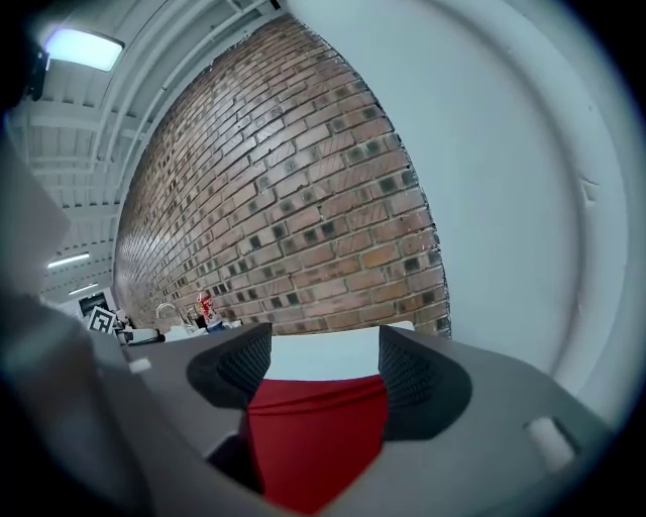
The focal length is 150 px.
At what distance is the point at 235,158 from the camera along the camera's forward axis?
50.0 cm

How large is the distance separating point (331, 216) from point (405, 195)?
8.87 inches

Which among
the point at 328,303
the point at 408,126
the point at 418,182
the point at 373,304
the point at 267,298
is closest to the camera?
the point at 408,126

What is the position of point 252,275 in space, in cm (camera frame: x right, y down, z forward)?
(-28.0, 8.3, 57.2)

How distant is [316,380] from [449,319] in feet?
1.544

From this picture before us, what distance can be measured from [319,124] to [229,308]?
84.8 centimetres

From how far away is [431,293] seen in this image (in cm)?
41.9

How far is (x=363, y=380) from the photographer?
0.227 metres

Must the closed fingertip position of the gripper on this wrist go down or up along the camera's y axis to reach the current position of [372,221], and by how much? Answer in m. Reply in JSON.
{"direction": "up", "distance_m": 0.148}

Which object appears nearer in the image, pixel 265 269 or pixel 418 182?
pixel 418 182

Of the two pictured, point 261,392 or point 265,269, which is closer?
point 261,392

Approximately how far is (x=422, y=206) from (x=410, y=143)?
0.180 metres

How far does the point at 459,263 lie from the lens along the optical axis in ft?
1.080

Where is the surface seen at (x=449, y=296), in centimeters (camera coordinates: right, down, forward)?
(40.4, 13.5, 40.0)

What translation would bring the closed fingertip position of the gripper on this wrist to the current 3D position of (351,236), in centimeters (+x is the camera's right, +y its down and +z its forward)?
(9.1, -10.6, 34.6)

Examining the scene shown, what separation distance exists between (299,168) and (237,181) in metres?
0.262

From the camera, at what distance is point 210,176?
546mm

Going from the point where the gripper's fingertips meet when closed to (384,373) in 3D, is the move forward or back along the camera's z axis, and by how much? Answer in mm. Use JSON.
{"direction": "back", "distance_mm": 30}

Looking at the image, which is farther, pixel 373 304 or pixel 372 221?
pixel 373 304

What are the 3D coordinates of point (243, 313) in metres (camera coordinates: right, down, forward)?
(-0.366, 0.272, 0.631)

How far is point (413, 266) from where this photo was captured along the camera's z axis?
0.421m

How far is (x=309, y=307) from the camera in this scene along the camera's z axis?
1.752 ft

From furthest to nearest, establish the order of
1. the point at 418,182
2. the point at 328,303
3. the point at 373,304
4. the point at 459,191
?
the point at 328,303 > the point at 373,304 > the point at 418,182 > the point at 459,191

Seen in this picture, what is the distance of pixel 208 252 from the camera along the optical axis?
2.038ft

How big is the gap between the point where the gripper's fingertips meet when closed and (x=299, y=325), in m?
0.515

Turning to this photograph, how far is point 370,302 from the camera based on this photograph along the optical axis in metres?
0.474

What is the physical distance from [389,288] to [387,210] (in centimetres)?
23.7
